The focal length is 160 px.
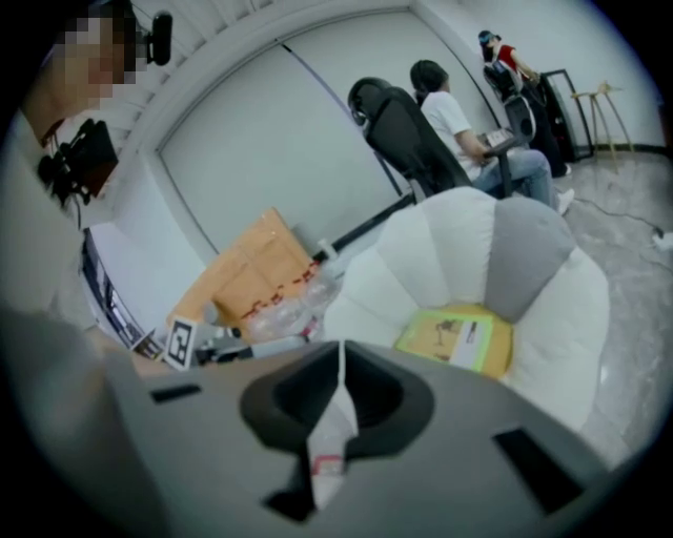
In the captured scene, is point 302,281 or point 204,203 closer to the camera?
point 302,281

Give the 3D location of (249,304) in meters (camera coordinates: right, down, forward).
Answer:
(-0.761, 0.334, 1.197)

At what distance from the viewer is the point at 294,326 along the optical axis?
95.3cm

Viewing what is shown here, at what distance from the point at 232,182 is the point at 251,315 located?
3.790ft

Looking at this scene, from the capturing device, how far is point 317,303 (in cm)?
96.0

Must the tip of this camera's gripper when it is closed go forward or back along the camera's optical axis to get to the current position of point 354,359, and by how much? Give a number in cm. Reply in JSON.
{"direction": "back", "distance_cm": 1.9}

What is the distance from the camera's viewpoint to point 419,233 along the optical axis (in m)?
0.51

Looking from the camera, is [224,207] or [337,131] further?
[224,207]

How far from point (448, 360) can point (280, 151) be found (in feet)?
5.25

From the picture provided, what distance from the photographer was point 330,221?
1.31m

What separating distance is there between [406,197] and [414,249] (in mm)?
955

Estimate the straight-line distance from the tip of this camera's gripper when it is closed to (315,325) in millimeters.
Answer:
950

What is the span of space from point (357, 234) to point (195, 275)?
1.58 meters

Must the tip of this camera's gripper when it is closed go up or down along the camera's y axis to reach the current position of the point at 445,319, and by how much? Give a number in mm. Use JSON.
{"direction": "down", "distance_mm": 110}

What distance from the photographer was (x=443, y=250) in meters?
0.46

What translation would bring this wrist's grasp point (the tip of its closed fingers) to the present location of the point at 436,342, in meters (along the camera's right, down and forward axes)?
(0.268, 0.158, 0.259)

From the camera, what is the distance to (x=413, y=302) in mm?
561

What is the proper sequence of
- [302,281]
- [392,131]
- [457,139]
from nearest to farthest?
[457,139]
[392,131]
[302,281]

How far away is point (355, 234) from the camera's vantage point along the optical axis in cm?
139.2

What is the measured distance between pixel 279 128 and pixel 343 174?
688 mm

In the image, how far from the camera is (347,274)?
65.6cm

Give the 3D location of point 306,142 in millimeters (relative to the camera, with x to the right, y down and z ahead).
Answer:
(-278, -993, 1084)

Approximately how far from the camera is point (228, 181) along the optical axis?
1.15 meters

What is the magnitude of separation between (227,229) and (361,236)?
1260 mm

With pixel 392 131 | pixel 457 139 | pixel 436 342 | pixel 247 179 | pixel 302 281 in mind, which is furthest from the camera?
pixel 247 179

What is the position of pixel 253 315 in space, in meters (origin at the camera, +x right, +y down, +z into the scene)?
(-0.607, 0.360, 0.998)

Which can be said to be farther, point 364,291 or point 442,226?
point 364,291
